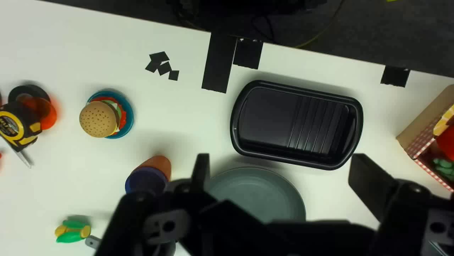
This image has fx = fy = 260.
How much does the black tray seen at (297, 124) measure along its longest side (mm)? No need to be exact.
259 mm
Does the black tray seen at (297, 124) stretch wider than 350 mm? Reply YES or NO.
NO
What's the z-distance of the tape measure seen at (21, 130) from the camera (mm)? No need to be exact.
474 mm
